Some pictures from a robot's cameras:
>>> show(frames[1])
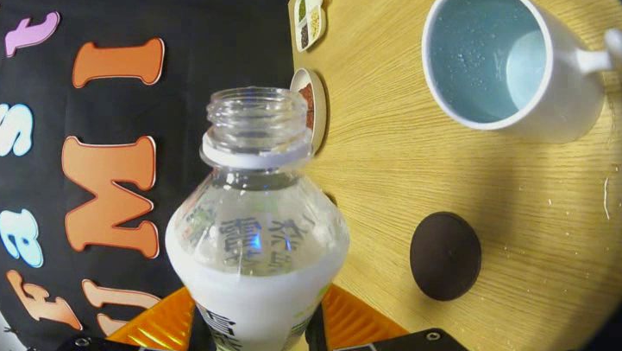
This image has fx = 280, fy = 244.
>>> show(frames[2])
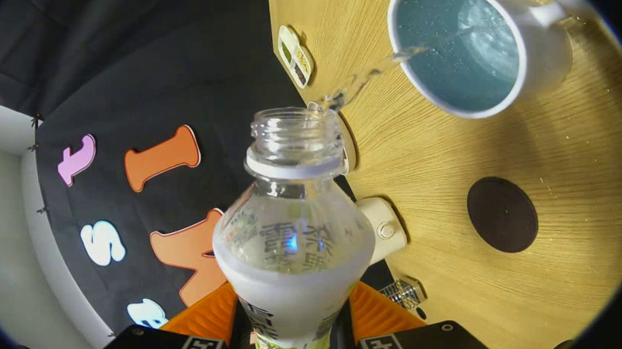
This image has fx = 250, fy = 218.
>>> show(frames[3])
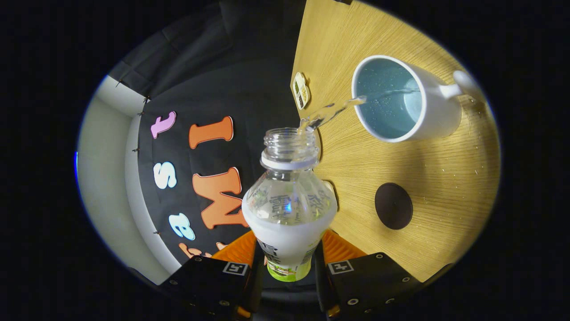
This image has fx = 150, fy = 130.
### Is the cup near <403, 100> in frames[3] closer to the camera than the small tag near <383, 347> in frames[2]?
nope

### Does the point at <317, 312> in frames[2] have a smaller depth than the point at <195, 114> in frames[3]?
yep

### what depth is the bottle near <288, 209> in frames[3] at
2.9 in

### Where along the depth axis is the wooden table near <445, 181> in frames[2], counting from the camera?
12.9 in

